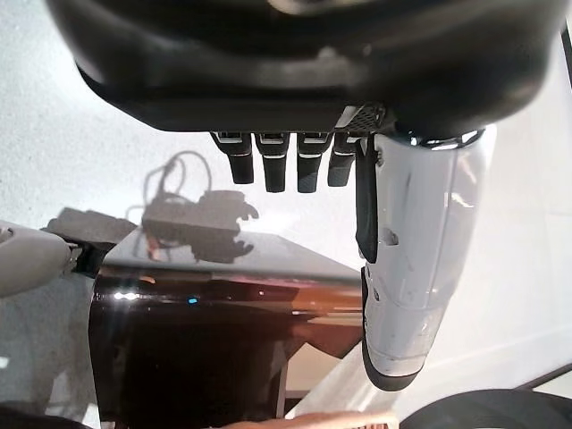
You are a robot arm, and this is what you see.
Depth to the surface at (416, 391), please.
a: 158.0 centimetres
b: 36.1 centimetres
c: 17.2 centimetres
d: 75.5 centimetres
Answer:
d
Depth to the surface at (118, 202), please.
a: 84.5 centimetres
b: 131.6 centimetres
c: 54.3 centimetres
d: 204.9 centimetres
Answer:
c
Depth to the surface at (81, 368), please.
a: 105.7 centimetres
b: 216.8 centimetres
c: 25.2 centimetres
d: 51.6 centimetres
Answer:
d
